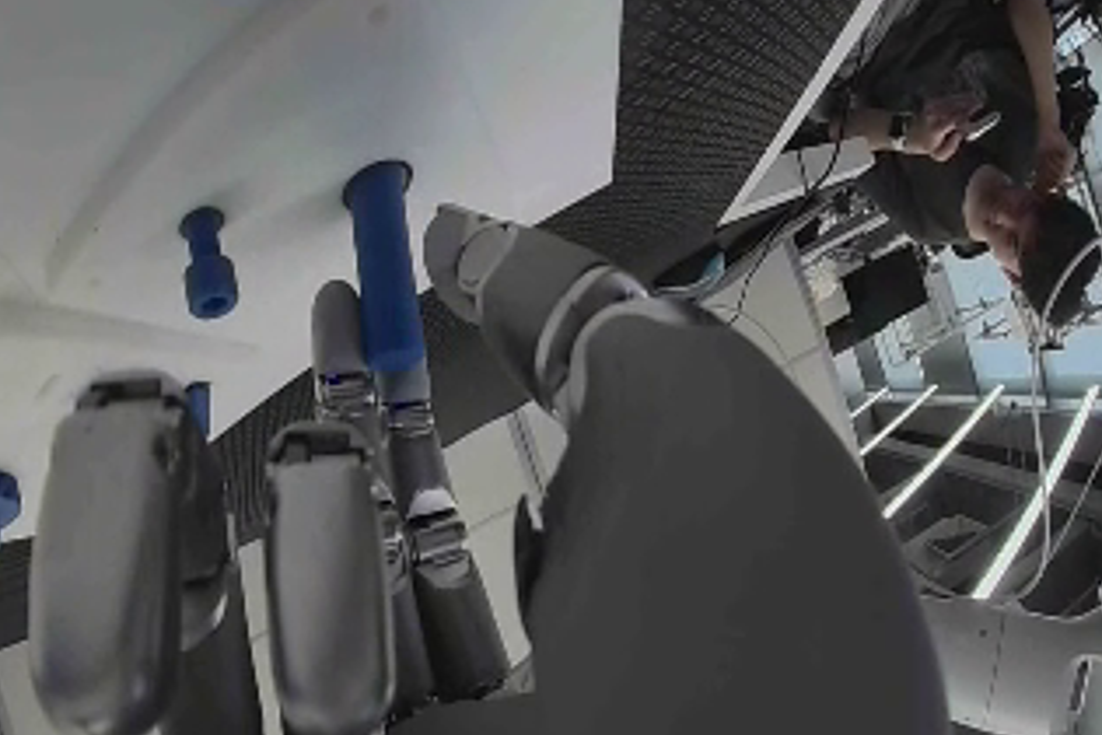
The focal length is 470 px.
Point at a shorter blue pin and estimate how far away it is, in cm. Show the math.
Position in the image: (211, 260)
Edge pixels: (204, 207), (212, 319)
Apparent span = sqrt((212 - 204)^2 + (319 - 207)^2) = 112 px
Real span: about 2.4 cm
Depth = focal length * real span / apparent span = 470 * 2.4 / 112 = 10.1 cm
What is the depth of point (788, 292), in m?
1.26
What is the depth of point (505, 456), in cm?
153.3
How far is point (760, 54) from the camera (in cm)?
17.0
